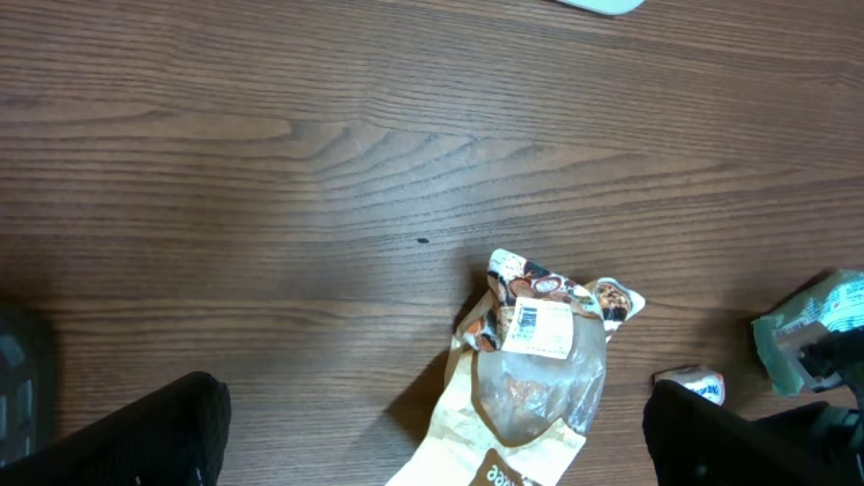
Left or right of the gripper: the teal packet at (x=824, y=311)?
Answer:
right
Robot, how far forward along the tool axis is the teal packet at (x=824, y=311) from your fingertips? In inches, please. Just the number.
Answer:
9.7
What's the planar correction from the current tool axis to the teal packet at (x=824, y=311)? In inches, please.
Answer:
right: 13.4 / down: 5.8
